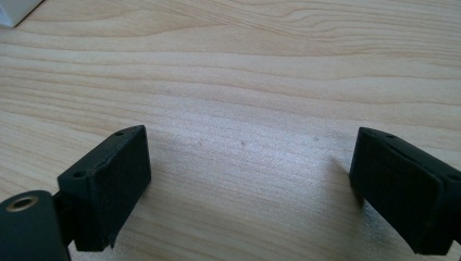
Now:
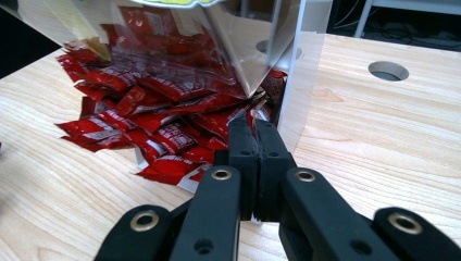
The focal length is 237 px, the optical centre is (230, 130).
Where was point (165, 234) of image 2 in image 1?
on the gripper
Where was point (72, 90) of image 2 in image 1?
out of view
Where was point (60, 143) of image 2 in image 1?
out of view
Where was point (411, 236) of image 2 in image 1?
on the gripper
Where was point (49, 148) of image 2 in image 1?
out of view
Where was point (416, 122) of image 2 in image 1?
out of view
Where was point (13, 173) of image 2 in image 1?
out of view
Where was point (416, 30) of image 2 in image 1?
out of view
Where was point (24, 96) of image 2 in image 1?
out of view
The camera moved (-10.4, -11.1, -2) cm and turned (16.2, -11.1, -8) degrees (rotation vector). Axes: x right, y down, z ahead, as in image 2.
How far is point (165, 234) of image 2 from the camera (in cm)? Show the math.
In image 1: it moves with the camera, so can't triangulate
Depth ~ 5.5 cm
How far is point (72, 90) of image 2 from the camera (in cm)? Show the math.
In image 1: out of view, so can't triangulate
Depth ~ 35.0 cm
